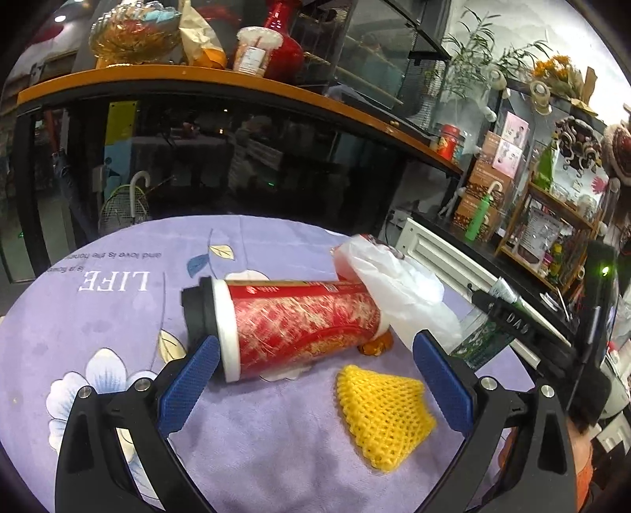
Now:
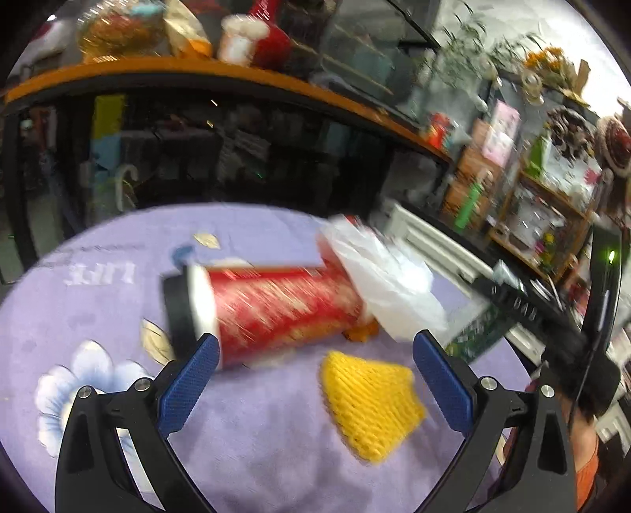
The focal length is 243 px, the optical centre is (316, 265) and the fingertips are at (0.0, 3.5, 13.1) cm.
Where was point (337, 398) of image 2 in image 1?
[351, 410]
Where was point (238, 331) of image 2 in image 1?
[257, 345]
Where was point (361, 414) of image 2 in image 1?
[374, 425]
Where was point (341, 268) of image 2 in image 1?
[358, 283]
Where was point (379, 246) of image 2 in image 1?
[394, 261]
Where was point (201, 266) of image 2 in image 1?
[220, 280]
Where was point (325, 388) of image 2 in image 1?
[340, 400]
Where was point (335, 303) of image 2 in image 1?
[351, 318]
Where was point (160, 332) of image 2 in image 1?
[176, 342]
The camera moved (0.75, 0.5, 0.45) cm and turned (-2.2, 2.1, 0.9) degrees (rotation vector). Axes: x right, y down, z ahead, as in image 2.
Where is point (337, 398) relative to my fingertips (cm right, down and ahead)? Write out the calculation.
Match in image 1: (351, 410)
Lens distortion: too large to triangulate
Depth by eye: about 17.9 cm
Right of the camera: about 1.7 cm
Down from the camera: about 11.1 cm
Offset = (right, down, depth) - fingertips = (1.7, 11.1, 17.9) - (0.0, 3.5, 13.1) = (1.7, 7.6, 4.8) cm
Would closing now pinch that exact spot? no
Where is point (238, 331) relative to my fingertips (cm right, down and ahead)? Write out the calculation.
Match in image 1: (257, 345)
Lens distortion: too large to triangulate
Depth by eye: about 15.5 cm
Right of the camera: about -5.3 cm
Down from the camera: about 4.5 cm
Offset = (right, down, depth) - fingertips = (-5.3, 4.5, 15.5) - (0.0, 3.5, 13.1) = (-5.3, 1.0, 2.4) cm
Would closing now pinch that exact spot? no
